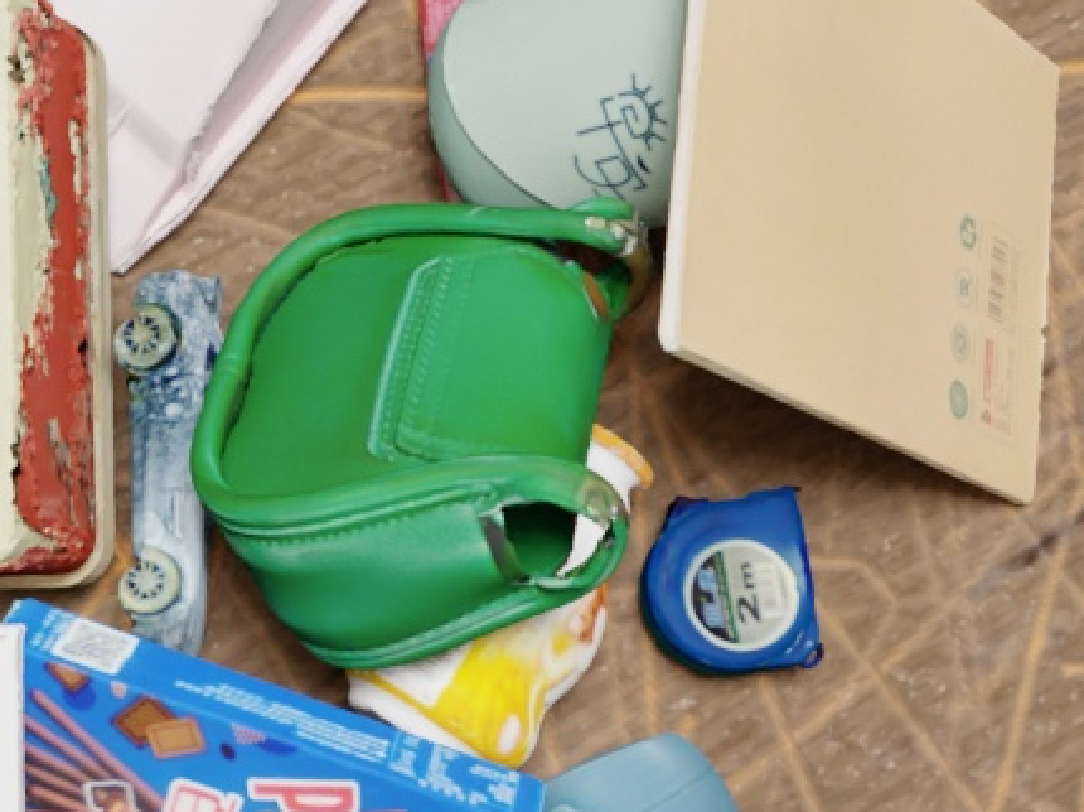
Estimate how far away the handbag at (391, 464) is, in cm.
64.4
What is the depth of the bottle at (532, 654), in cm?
68.2
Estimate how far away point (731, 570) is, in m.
0.70
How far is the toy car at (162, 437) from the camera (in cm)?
67.8
